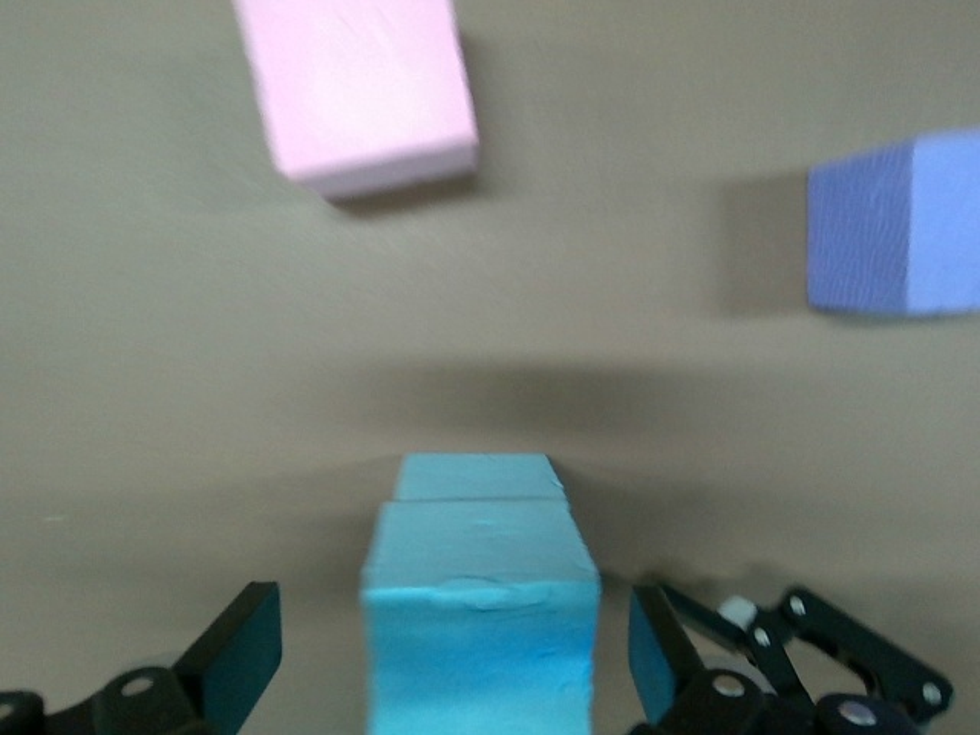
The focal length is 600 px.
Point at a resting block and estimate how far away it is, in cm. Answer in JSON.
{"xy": [893, 207], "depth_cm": 20.5}
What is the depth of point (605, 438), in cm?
27.0
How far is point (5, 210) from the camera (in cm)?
23.6
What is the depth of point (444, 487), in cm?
22.0
